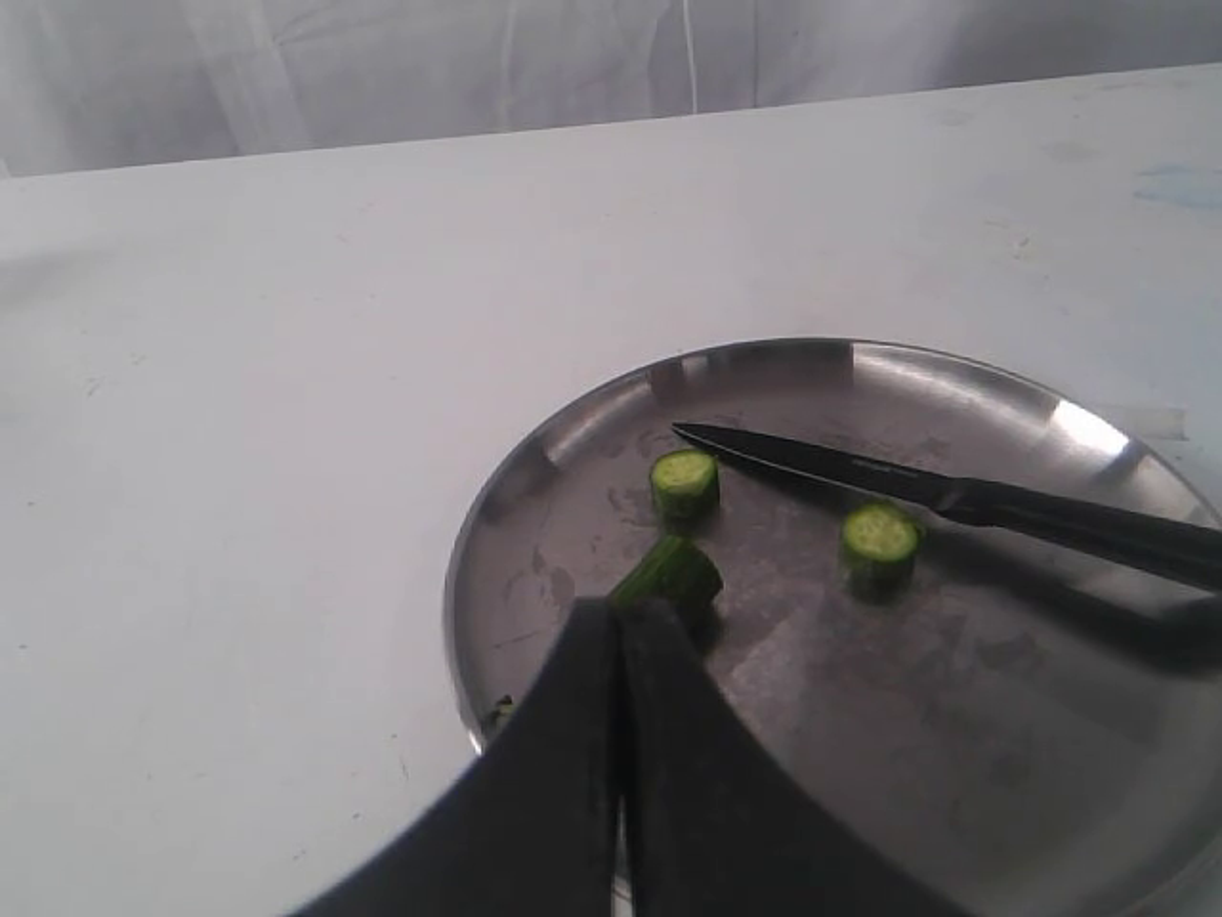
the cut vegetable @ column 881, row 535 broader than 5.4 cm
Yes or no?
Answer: No
